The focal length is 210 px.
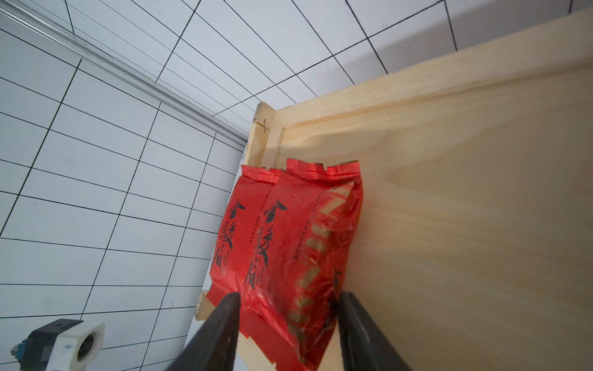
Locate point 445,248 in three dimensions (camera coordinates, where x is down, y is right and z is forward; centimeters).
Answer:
(2.3, 6.2, 8.2)

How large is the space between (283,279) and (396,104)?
0.105 meters

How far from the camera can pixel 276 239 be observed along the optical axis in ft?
0.349

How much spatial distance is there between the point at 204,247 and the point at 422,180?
0.702 metres

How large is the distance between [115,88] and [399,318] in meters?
0.699

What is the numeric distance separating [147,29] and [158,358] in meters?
0.776

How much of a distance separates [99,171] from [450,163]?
669mm

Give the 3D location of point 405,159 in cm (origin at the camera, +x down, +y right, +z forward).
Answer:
(-1.2, 5.8, 10.3)

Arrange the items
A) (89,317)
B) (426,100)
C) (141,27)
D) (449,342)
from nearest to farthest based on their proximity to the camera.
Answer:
(449,342), (426,100), (141,27), (89,317)

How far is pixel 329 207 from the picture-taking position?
96 millimetres

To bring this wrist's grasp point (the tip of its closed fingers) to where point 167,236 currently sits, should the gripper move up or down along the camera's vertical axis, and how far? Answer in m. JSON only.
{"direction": "down", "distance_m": 0.086}

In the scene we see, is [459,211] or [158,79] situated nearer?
[459,211]

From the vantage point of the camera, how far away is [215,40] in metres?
0.344

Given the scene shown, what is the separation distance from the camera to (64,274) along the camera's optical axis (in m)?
0.469

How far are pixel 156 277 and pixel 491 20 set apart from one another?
2.627 ft

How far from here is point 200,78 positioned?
464mm

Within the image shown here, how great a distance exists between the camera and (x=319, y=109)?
0.156 metres

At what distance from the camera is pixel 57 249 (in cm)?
46.1

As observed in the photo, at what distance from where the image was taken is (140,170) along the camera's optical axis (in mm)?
556

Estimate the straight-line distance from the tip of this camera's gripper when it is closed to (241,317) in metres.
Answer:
0.041

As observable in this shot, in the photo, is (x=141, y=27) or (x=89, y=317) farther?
(x=89, y=317)

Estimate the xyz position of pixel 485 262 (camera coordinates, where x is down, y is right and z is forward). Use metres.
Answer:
(0.025, 0.070, 0.073)

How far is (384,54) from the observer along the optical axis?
10.75 inches

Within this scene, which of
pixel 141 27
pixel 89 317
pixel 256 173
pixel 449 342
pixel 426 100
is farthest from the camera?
pixel 89 317

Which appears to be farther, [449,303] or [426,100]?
[426,100]

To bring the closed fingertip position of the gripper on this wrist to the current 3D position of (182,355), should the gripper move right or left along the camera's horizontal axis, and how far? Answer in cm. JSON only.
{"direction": "left", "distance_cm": 3.2}

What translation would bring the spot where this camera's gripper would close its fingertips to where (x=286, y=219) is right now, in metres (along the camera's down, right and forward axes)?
(-0.034, -0.002, 0.012)
